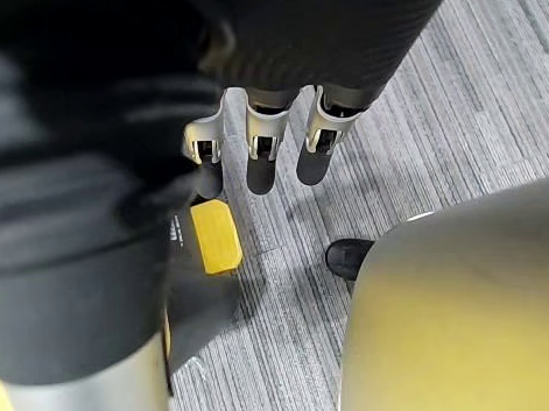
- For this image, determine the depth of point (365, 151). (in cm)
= 58.4
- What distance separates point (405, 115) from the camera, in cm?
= 58.4
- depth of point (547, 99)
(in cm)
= 56.1
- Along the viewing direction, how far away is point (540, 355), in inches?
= 3.9
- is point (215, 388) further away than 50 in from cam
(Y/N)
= N
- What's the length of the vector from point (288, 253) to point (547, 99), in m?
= 0.446
